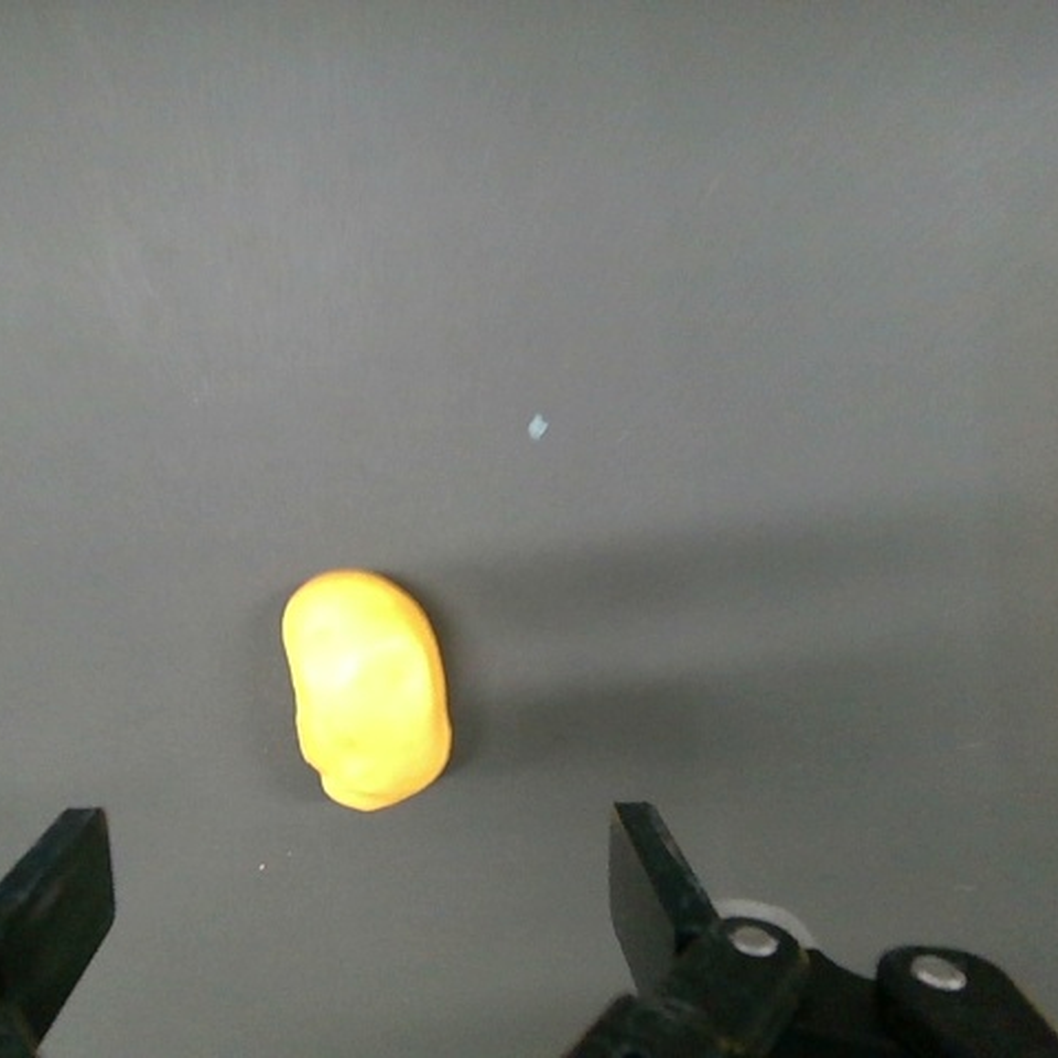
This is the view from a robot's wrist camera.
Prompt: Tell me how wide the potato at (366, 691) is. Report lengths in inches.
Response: 2.2

